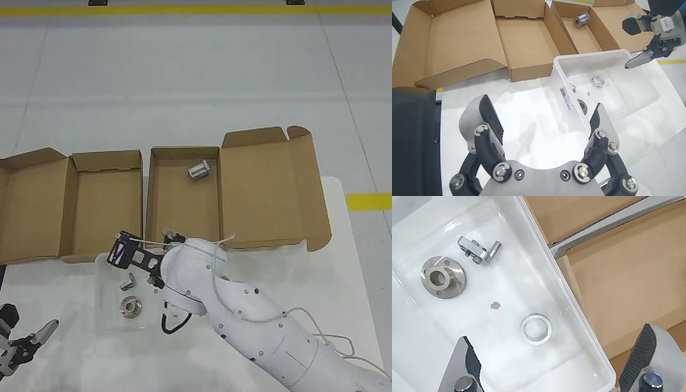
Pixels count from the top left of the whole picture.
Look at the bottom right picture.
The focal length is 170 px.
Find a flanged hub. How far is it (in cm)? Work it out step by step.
Pixel: (442, 277)
Endpoints: (443, 256), (443, 299)
Span in the image = 299 - 256 = 43 px
True span ≈ 5.7 cm
Depth = focal length · true span / span in the image = 170 · 5.7 / 43 = 22.5 cm
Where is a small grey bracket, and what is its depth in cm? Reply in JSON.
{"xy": [481, 250], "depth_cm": 21.5}
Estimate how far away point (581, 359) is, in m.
0.307
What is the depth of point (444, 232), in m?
0.217
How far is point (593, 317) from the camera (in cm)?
29.4
